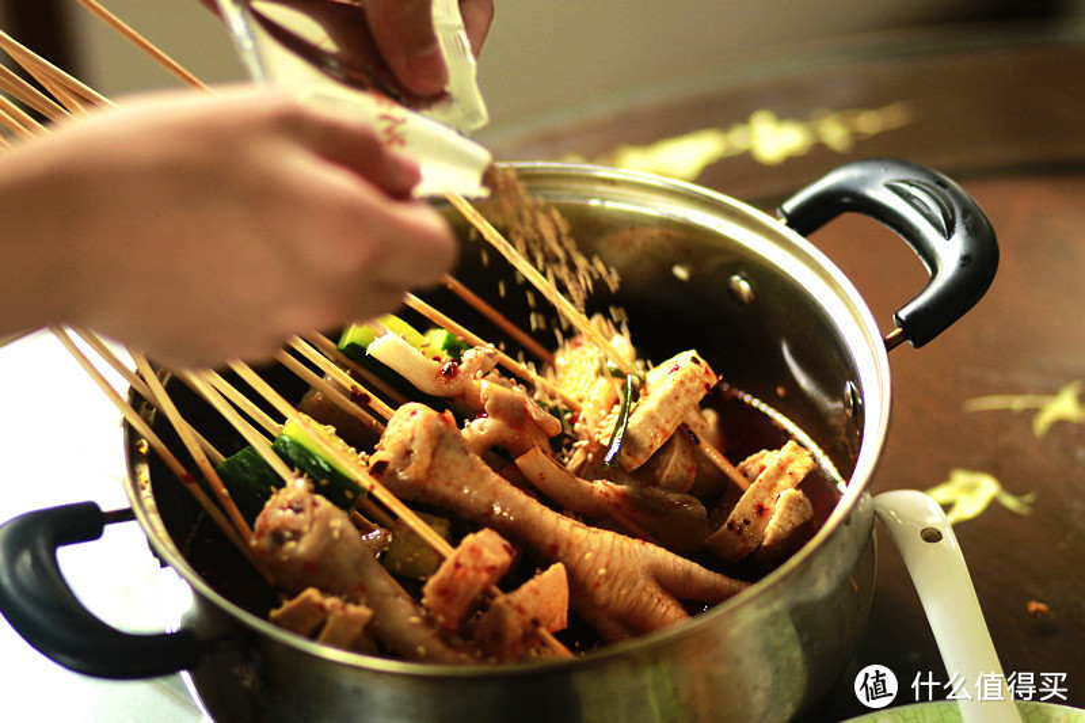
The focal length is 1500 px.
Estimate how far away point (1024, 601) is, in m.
0.55
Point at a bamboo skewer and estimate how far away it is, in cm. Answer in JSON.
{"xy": [160, 449], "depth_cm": 48.1}
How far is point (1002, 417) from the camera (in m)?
0.64
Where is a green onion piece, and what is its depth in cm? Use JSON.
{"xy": [620, 425], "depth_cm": 53.0}
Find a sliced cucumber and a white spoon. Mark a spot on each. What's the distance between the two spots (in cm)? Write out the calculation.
Sliced cucumber: at (299, 457), depth ≈ 49.0 cm
White spoon: at (947, 601), depth ≈ 47.5 cm
Gap across the image ≈ 21.3 cm
Depth gap = 49.0 - 47.5 = 1.5 cm
Distance = √(gap across the image² + depth gap²) = √(21.3² + 1.5²) = 21.4 cm
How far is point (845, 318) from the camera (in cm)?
51.0
